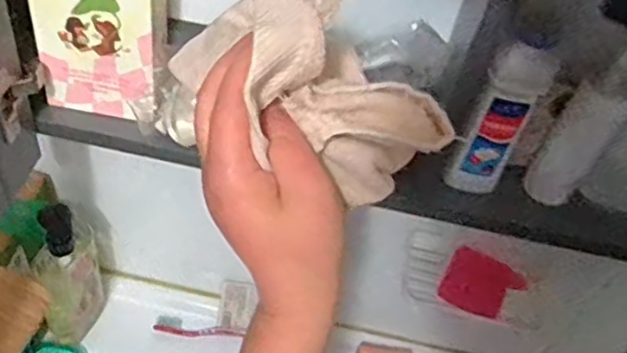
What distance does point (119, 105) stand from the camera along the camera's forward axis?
513mm

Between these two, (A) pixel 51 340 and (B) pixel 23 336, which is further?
(A) pixel 51 340

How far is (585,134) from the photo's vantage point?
507 mm

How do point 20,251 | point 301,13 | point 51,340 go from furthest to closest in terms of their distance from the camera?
point 51,340 → point 20,251 → point 301,13

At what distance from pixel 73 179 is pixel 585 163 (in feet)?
1.600

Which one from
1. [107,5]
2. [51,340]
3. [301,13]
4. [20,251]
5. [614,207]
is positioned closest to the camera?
[301,13]

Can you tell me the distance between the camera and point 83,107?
518mm

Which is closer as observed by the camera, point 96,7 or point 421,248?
point 96,7

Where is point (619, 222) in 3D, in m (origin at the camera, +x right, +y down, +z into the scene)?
(0.230, 0.037, 0.523)

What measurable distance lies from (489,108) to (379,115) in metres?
0.135

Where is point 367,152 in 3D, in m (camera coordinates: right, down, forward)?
(0.028, -0.012, 0.355)

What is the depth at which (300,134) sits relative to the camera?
346mm

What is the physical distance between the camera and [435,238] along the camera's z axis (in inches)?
25.65

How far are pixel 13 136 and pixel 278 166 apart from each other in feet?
0.834

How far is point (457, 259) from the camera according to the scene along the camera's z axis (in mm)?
640

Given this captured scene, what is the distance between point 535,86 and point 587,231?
0.474ft

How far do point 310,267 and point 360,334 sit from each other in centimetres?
47.1

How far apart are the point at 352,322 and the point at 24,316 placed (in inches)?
14.99

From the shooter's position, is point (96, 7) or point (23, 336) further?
point (23, 336)

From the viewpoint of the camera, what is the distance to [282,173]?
33.3cm

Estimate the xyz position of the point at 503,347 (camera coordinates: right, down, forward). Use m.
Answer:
(0.218, 0.199, 0.770)

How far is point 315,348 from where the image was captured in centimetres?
33.8

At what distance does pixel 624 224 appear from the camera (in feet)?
1.711
